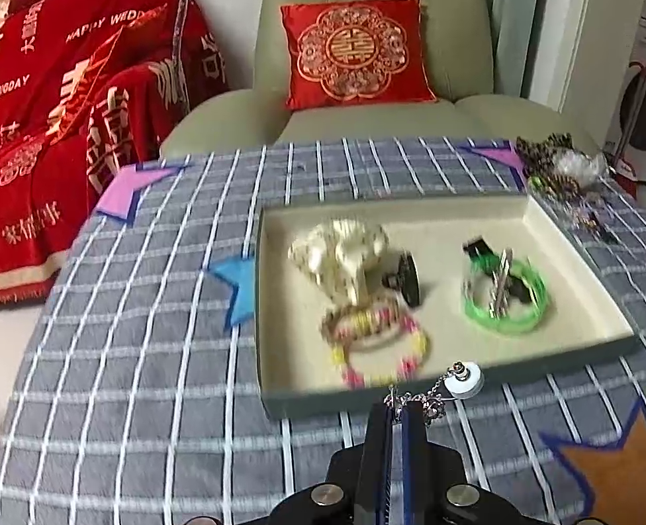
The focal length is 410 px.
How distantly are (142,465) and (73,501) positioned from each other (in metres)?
0.064

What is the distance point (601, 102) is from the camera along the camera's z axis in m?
1.121

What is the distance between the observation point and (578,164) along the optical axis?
1.522 ft

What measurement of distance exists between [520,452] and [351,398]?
0.118 meters

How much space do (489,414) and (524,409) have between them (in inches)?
1.08

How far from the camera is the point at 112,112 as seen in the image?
0.848 m

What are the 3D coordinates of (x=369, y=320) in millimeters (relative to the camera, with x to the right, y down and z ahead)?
(35, 44, 307)

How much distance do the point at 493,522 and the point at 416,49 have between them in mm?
1237

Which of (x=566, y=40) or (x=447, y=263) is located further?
(x=566, y=40)

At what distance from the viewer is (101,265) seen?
39.7 centimetres

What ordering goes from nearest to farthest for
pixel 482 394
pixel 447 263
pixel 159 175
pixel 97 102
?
pixel 482 394 < pixel 447 263 < pixel 159 175 < pixel 97 102

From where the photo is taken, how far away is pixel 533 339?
0.956 feet

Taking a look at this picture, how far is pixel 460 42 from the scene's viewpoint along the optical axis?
113.3 cm

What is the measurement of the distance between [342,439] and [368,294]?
0.120 meters

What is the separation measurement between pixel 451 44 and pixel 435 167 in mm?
862

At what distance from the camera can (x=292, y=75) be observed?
42.60 inches

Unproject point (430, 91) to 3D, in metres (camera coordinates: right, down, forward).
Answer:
(0.288, -0.501, 1.076)

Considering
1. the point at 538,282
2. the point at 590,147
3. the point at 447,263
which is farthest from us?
the point at 590,147

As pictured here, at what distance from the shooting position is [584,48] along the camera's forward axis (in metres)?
0.990

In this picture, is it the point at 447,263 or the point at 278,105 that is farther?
the point at 278,105

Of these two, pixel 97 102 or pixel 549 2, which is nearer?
pixel 97 102

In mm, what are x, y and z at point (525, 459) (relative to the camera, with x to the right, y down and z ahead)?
(128, 127, 217)

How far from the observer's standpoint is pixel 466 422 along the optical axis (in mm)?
243
